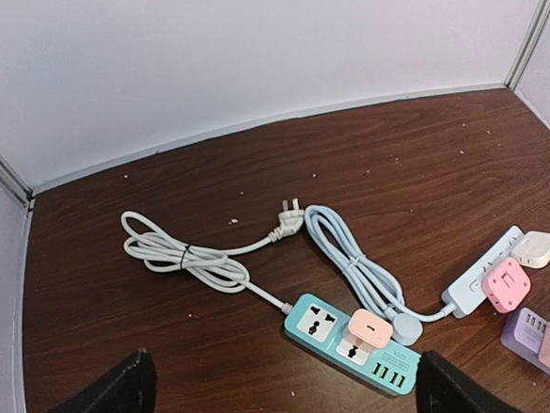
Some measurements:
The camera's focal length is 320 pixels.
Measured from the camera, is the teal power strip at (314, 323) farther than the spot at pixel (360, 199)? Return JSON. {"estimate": false}
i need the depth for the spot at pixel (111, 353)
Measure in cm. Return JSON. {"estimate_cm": 33.4}
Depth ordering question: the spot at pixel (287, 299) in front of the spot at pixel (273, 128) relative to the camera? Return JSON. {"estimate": true}
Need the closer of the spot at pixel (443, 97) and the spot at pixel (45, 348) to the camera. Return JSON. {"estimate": "spot at pixel (45, 348)"}
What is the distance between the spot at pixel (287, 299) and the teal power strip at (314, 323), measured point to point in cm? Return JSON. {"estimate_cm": 5.8}
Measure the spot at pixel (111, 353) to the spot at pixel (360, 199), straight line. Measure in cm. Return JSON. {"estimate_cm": 39.9}
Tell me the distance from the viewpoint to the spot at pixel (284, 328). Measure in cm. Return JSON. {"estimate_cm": 33.0}
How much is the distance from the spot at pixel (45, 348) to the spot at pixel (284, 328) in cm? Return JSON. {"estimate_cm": 33.8}
